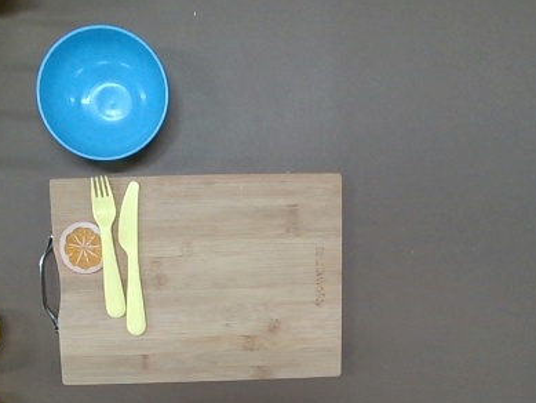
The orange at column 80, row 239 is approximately 45 millimeters in width.
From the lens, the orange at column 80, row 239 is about 595 millimeters away.
